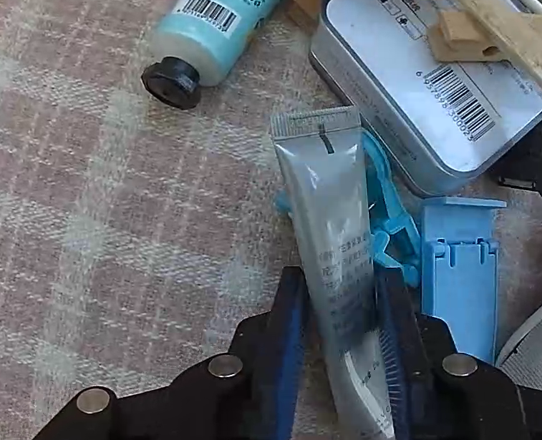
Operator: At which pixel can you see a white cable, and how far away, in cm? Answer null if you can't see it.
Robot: null
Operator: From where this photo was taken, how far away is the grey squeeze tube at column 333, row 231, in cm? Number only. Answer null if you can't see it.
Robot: 10.0
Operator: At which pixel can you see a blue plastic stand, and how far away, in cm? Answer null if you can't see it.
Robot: column 458, row 274, 12.5 centimetres
